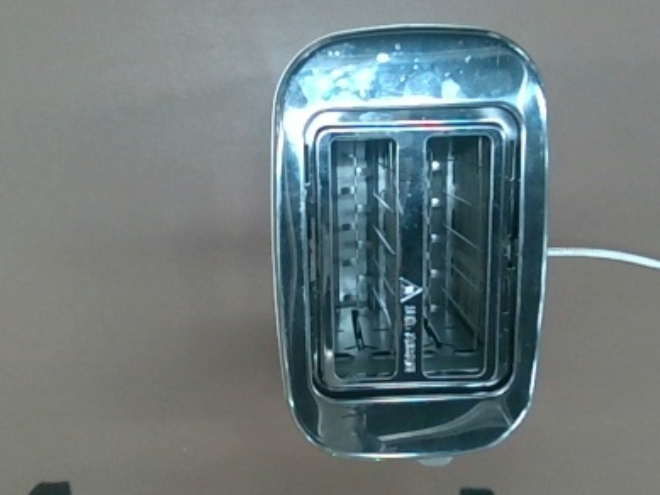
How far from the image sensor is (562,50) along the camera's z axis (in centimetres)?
53.2

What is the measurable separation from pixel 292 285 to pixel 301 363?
1.86 inches

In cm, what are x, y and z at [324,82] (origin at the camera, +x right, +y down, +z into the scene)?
(-0.3, -8.8, 35.3)

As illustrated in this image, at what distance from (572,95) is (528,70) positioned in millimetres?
208

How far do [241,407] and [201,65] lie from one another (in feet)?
0.962

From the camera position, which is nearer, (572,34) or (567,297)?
(572,34)

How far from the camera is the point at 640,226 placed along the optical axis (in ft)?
1.831

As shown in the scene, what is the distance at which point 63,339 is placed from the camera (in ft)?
1.838

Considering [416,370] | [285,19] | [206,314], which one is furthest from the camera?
[206,314]

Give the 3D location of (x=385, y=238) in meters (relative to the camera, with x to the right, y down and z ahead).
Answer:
(0.034, -0.006, 0.406)

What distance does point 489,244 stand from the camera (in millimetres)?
381

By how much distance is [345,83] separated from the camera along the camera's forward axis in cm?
35.3

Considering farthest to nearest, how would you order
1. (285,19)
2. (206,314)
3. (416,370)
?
(206,314), (285,19), (416,370)

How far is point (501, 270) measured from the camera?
1.249ft

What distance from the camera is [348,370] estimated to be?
1.283 feet

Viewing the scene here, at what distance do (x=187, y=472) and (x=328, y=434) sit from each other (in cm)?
25.2

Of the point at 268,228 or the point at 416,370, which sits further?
the point at 268,228

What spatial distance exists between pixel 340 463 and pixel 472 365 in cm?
23.8

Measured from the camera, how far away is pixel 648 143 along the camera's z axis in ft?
1.794

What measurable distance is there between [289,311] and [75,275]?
0.260m

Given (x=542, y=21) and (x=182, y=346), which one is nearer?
(x=542, y=21)

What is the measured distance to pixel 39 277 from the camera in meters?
0.550

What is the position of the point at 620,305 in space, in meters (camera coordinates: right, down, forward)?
(0.250, 0.051, 0.570)
